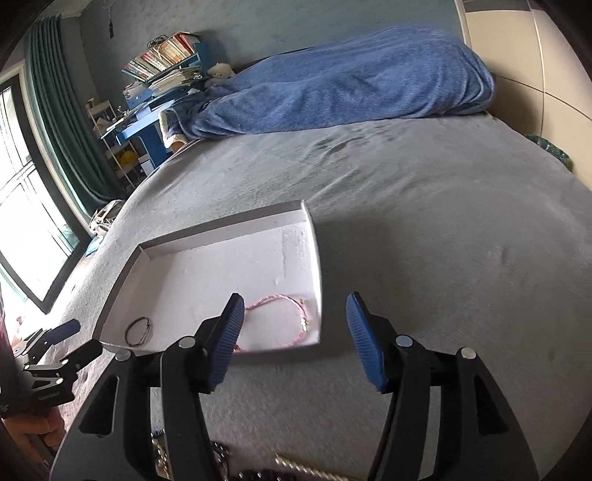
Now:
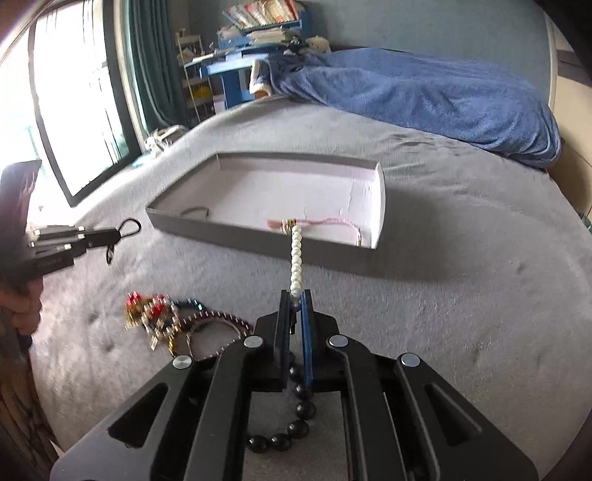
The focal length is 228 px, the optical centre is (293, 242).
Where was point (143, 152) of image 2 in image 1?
[92, 237]
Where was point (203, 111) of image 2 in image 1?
[135, 176]
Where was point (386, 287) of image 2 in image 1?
[350, 365]
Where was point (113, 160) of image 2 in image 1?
[67, 253]
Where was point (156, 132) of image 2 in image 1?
[97, 214]
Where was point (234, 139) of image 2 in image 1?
[158, 213]
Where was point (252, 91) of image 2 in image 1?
[167, 145]
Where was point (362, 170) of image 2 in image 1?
[289, 214]
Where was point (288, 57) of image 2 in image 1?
[193, 97]
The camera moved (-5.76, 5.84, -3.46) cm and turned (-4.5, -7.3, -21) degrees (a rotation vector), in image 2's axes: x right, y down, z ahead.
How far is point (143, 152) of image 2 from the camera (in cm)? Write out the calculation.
In image 1: (92, 237)
Lens distortion: too large to triangulate
Depth by eye ≈ 169.5 cm
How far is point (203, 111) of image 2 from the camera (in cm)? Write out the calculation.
In image 1: (135, 176)
Lens distortion: too large to triangulate
Depth by eye ≈ 185.2 cm
